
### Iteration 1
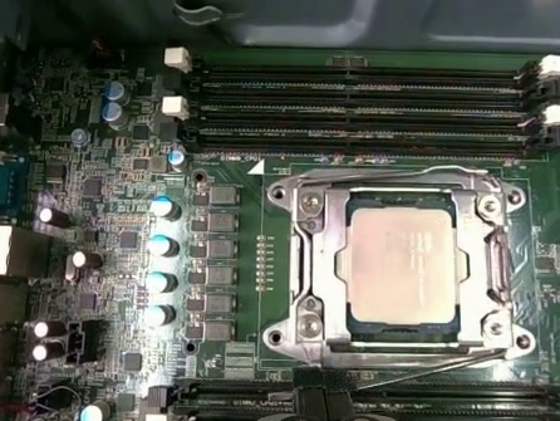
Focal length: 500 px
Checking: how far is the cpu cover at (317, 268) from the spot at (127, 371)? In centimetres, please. The distance is about 8.1 cm.

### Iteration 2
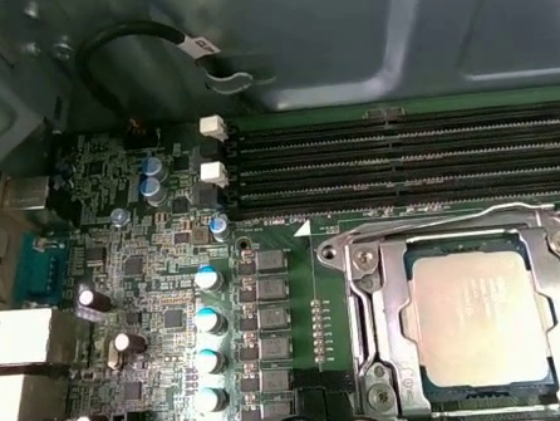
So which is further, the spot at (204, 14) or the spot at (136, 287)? The spot at (136, 287) sits farther back.
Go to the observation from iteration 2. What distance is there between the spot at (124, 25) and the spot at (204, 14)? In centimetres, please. 2.5 cm or so.
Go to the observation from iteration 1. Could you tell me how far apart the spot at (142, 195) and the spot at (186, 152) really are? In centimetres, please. Just about 2.4 cm.
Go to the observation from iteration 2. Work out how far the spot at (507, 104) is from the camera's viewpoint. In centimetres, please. 19.4 cm, roughly.
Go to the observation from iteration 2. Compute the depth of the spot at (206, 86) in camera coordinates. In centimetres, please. 19.3 cm.
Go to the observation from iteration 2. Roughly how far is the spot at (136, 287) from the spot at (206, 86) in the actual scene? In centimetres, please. Somewhere around 8.2 cm.
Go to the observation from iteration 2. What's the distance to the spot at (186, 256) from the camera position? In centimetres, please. The camera is 19.1 cm from the spot at (186, 256).
